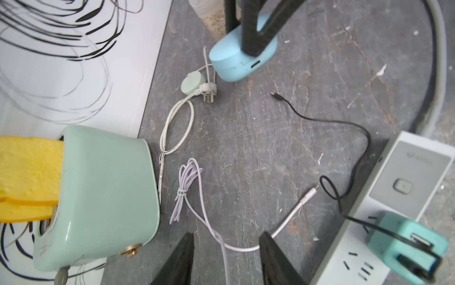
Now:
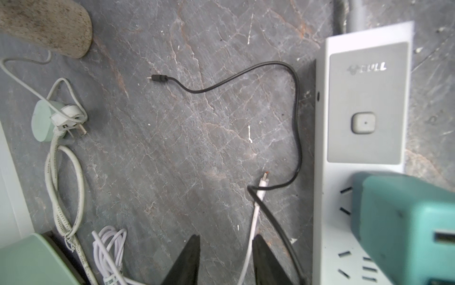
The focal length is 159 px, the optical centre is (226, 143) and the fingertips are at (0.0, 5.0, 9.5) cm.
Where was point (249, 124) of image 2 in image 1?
[323, 153]
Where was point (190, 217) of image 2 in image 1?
[250, 186]
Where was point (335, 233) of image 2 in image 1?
[353, 239]
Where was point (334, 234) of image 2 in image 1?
[352, 239]
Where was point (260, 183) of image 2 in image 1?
[310, 191]
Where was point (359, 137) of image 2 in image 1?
[396, 192]
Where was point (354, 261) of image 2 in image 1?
[357, 261]
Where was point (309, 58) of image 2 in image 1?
[385, 136]
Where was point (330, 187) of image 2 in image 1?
[363, 211]
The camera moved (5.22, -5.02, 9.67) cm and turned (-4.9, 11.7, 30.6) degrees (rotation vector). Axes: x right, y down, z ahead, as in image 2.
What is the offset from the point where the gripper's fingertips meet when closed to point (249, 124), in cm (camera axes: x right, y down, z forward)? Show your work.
Same point in image 1: (323, 153)
Lens distortion: small
Without the rotation = (323, 153) rotated by (4.9, -11.7, -30.6) degrees = (274, 101)
Shift in x = 274 − 249 = 25 px
Pixels from centre = 274 − 226 = 48 px
Depth = (focal length × move right − pixels from centre × move ahead) ÷ shift = (159 × 5.22 − 48 × 9.67) ÷ 25 = (829.98 − 464.16) ÷ 25 = 365.82 ÷ 25 = 14.6 cm
Right of the camera = (x − centre x) × depth ÷ focal length = (249 − 226) × 14.6 ÷ 159 = 2.1 cm
Down from the camera = (y − centre y) × depth ÷ focal length = (124 − 143) × 14.6 ÷ 159 = -1.7 cm
From the fingertips = (right, down, depth) − fingertips = (2.1, -1.7, 14.6) − (0.0, 5.0, 9.5) = (2.1, -6.7, 5.1) cm
Between the fingers? no
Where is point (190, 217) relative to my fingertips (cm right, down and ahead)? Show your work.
Same point in image 1: (250, 186)
Lens distortion: small
Without the rotation = (250, 186) rotated by (4.9, -11.7, -30.6) degrees = (233, 162)
Shift in y = 162 − 217 = -55 px
Pixels from centre = 162 − 143 = 19 px
Depth = (focal length × move down − pixels from centre × move ahead) ÷ shift = (159 × (-5.02) − 19 × 9.67) ÷ (-55) = (-798.18 − 183.73) ÷ (-55) = -981.91 ÷ (-55) = 17.9 cm
Right of the camera ≈ -4.0 cm
Down from the camera ≈ 7.7 cm
From the fingertips = (right, down, depth) − fingertips = (-4.0, 7.7, 17.9) − (0.0, 5.0, 9.5) = (-4.0, 2.7, 8.4) cm
Between the fingers? no
